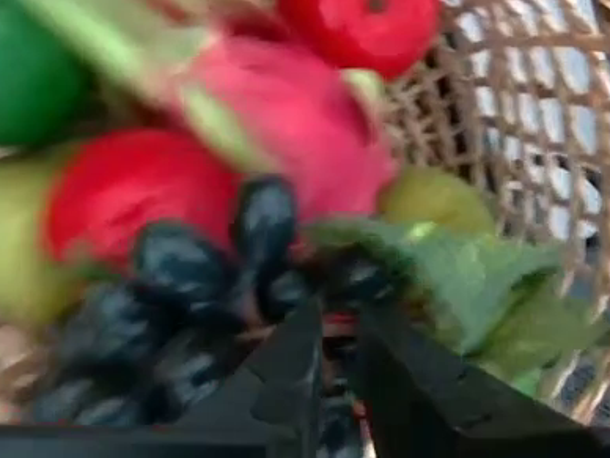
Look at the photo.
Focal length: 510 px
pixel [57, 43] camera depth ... 6.8 inches
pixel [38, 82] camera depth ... 6.9 inches
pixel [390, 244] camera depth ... 5.0 inches
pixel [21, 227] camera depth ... 6.8 inches
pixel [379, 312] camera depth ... 3.9 inches
